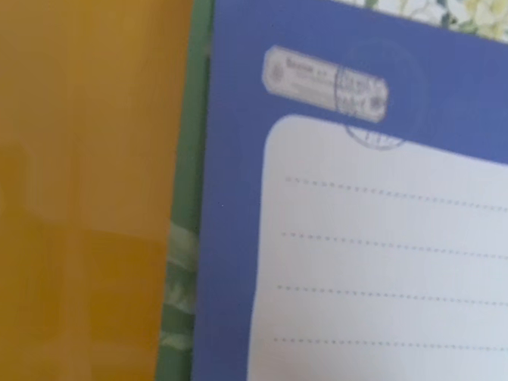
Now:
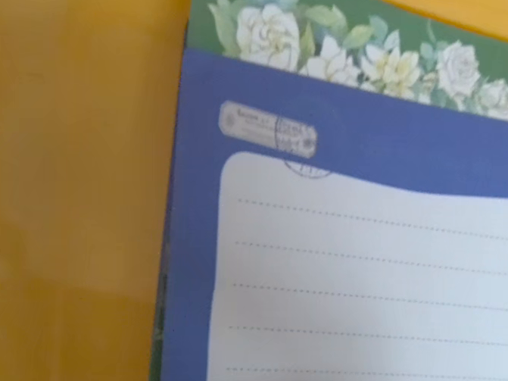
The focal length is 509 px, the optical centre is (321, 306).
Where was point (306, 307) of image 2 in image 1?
[368, 311]
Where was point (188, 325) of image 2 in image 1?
[223, 335]
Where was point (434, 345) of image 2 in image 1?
out of view
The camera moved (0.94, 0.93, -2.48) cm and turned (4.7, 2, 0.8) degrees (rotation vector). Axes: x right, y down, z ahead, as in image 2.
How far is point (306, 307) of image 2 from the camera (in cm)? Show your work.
Match in image 1: (368, 311)
Lens distortion: small
Without the rotation = (368, 311) rotated by (-4.7, -2, -0.8) degrees = (351, 352)
Shift in x = 351 - 306 = 45 px
Pixels from centre = 351 - 321 = 30 px
Depth = (focal length × move right - pixels from centre × move ahead) / shift = (509 × 0.94 - 30 × (-2.48)) / 45 = (478.46 - (-74.4)) / 45 = 552.86 / 45 = 12.3 cm
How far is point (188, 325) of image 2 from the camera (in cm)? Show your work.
Match in image 1: (223, 335)
Lens distortion: small
Without the rotation = (223, 335) rotated by (-4.7, -2, -0.8) degrees = (204, 379)
Shift in y = 379 - 325 = 54 px
Pixels from centre = 379 - 306 = 73 px
Depth = (focal length × move down - pixels from centre × move ahead) / shift = (509 × 0.93 - 73 × (-2.48)) / 54 = (473.37 - (-181.04)) / 54 = 654.41 / 54 = 12.1 cm
